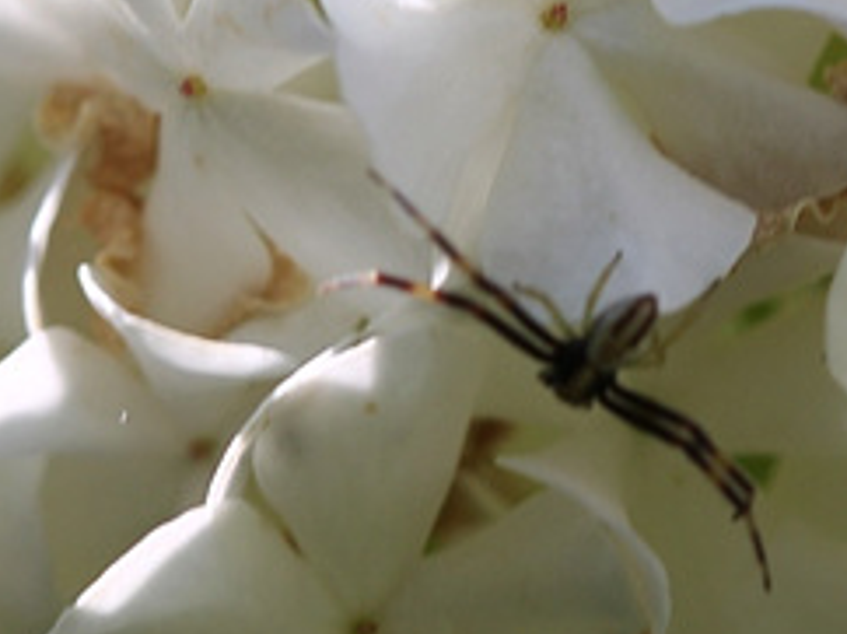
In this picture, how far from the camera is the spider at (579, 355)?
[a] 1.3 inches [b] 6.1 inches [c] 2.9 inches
[b] 6.1 inches
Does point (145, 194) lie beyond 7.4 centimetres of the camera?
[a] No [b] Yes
[b] Yes
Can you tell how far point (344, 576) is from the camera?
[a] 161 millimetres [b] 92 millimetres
[a] 161 millimetres
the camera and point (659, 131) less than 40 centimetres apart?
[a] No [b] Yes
[b] Yes
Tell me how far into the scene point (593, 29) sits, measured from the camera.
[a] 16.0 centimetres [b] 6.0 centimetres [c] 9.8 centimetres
[a] 16.0 centimetres
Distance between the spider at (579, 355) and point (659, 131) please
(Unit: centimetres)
1.1 centimetres
